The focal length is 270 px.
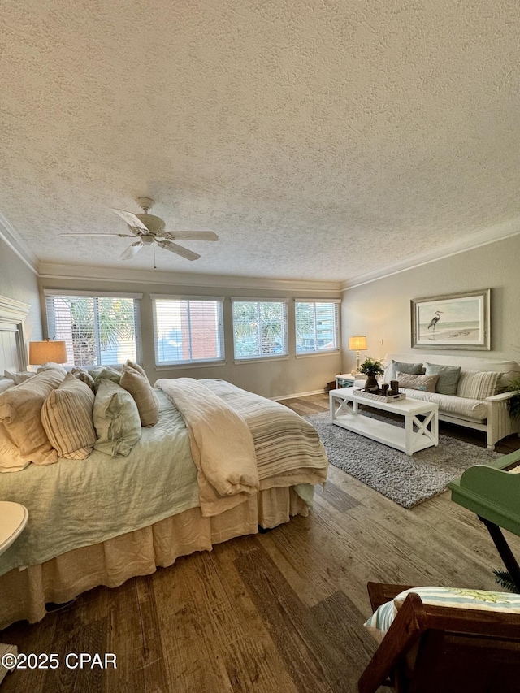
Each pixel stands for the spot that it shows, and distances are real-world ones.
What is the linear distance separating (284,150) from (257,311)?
12.1 feet

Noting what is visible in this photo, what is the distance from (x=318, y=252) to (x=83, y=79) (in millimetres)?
3240

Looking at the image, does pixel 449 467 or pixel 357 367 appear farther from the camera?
pixel 357 367

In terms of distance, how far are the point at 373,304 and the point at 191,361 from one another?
372cm

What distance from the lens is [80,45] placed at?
111 cm

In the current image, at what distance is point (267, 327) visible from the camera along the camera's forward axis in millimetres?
5582

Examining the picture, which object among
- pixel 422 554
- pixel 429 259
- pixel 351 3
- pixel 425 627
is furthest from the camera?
pixel 429 259

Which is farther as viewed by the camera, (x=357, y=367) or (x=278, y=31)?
(x=357, y=367)

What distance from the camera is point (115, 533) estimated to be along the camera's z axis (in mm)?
1495

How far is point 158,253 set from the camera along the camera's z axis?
3.69 metres

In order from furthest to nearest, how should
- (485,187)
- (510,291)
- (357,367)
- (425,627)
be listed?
(357,367), (510,291), (485,187), (425,627)

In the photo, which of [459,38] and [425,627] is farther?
[459,38]

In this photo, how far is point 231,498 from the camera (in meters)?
1.72

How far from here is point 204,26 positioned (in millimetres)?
1083

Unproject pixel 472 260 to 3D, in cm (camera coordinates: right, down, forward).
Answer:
(305, -124, 392)

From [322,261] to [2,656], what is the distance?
15.7 feet

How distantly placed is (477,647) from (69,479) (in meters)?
1.67

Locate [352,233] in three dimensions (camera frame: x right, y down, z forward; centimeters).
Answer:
(115, -140, 339)

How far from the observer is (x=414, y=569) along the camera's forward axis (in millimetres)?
1565

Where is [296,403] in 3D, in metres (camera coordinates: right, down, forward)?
(0.71, 1.11, 5.33)

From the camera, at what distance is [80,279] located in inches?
161

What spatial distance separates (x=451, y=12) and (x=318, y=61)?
0.52 m

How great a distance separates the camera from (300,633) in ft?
4.17
